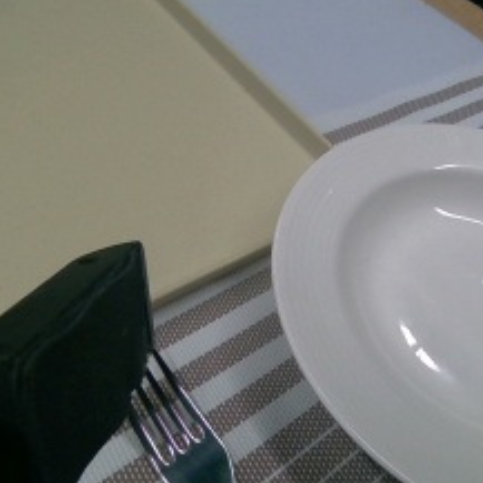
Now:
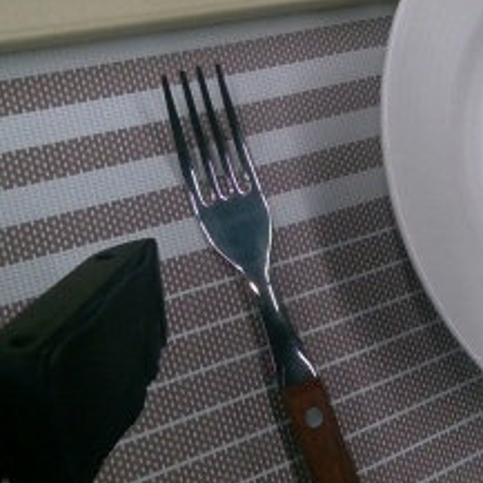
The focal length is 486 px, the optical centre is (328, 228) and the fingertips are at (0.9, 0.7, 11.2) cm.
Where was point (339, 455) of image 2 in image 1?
out of view
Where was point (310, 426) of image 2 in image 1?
out of view
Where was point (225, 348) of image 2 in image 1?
out of view
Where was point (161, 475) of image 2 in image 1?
out of view
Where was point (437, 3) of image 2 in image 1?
[300, 243]
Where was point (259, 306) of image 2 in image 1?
out of view
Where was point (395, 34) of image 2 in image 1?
[275, 275]
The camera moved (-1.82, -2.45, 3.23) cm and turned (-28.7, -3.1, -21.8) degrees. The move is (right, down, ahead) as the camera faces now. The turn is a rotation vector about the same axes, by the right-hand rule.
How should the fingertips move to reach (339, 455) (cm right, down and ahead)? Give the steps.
Match in image 1: out of view, so can't triangulate
Depth by eye ~ 15.5 cm
Right of the camera = (x - centre x) * depth / focal length = (339 - 328) * 15.5 / 486 = 0.4 cm
Down from the camera = (y - centre y) * depth / focal length = (455 - 228) * 15.5 / 486 = 7.2 cm
Offset = (right, down, depth) - fingertips = (0.4, 7.2, 15.5) - (0.9, 0.7, 11.2) = (-0.5, 6.5, 4.3) cm
Between the fingers? no
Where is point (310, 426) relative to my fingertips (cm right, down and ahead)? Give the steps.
Match in image 1: out of view, so can't triangulate
Depth by eye ~ 15.3 cm
Right of the camera = (x - centre x) * depth / focal length = (310 - 328) * 15.3 / 486 = -0.6 cm
Down from the camera = (y - centre y) * depth / focal length = (426 - 228) * 15.3 / 486 = 6.2 cm
Offset = (right, down, depth) - fingertips = (-0.6, 6.2, 15.3) - (0.9, 0.7, 11.2) = (-1.5, 5.5, 4.1) cm
Between the fingers? no
